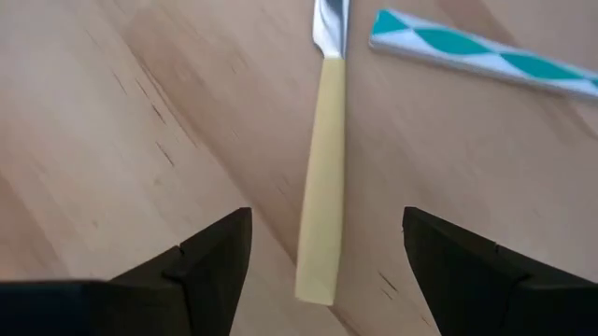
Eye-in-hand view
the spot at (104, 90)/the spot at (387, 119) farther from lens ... the spot at (104, 90)
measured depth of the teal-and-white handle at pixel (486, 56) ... 12 cm
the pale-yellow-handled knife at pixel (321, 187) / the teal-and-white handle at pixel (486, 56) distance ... 9 cm
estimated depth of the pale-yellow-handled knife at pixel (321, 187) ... 14 cm
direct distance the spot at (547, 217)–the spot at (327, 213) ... 9 cm
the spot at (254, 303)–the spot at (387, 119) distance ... 11 cm
